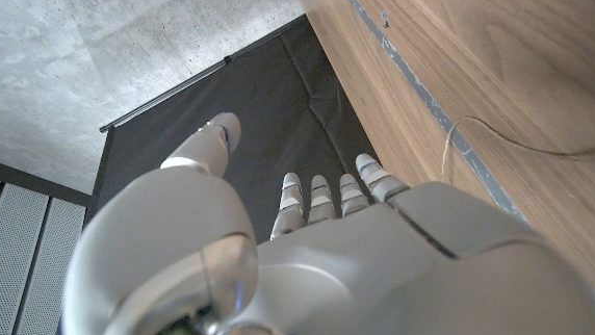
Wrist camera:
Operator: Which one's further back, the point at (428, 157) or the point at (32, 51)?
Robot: The point at (32, 51)
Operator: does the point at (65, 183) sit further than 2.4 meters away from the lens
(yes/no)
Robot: No
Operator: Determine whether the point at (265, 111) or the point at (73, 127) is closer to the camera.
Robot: The point at (265, 111)
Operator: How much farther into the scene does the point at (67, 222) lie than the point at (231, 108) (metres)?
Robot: 0.425 meters
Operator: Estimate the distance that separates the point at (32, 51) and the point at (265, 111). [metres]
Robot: 0.828 meters
